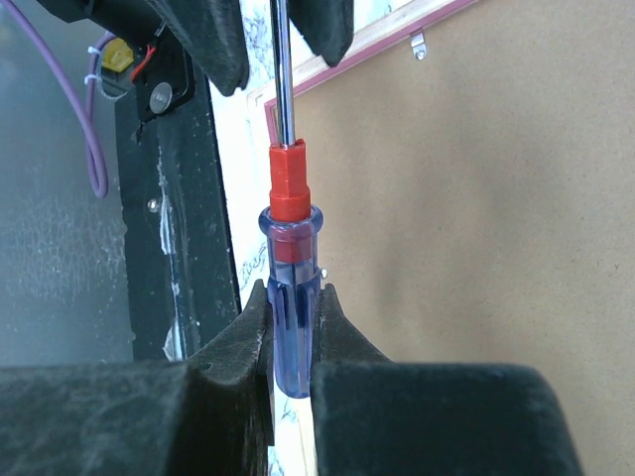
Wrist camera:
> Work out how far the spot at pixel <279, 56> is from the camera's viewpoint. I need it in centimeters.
Estimated at 10.3 cm.
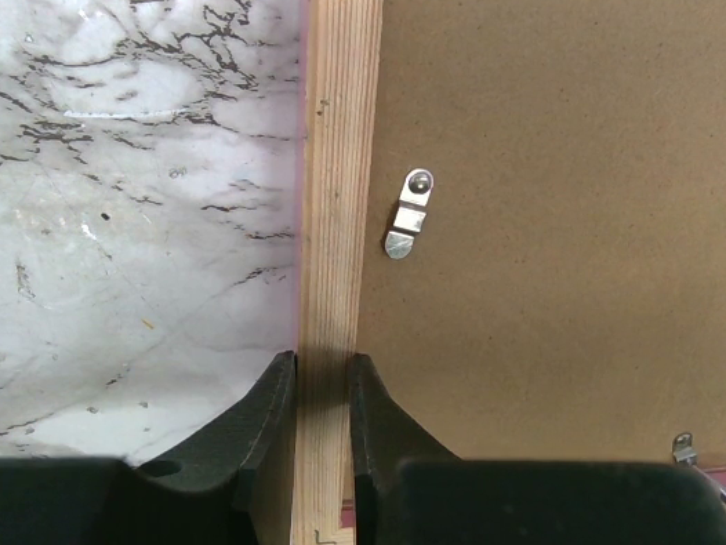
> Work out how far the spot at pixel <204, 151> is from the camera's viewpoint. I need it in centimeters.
Estimated at 13.5 cm.
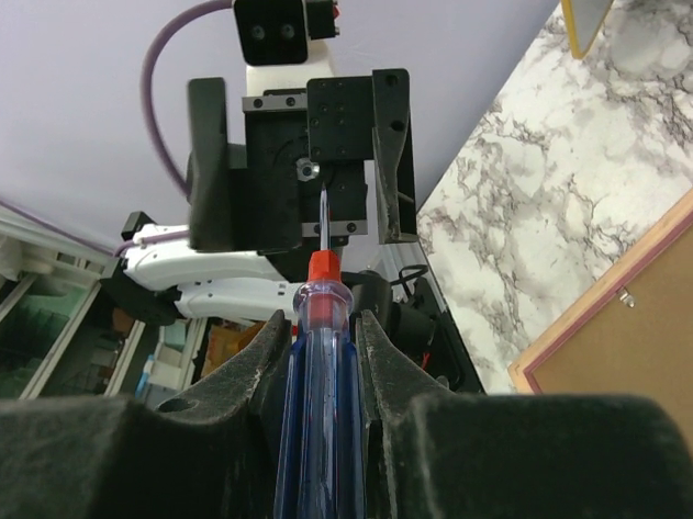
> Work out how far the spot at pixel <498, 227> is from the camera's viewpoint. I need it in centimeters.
Estimated at 53.4 cm.
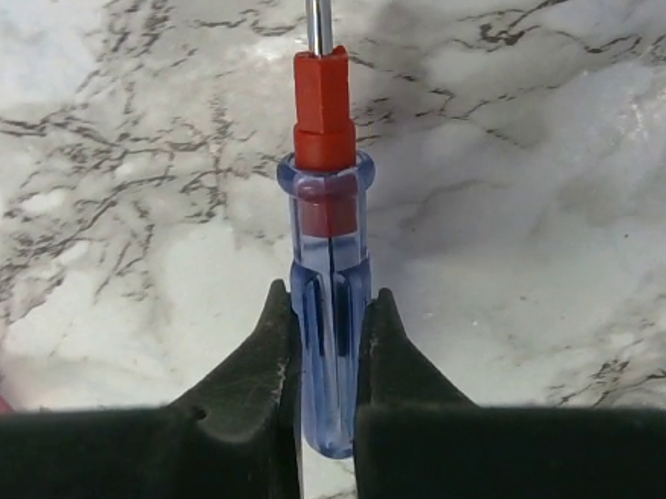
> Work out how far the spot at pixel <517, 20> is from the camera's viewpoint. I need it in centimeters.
Estimated at 12.5 cm.
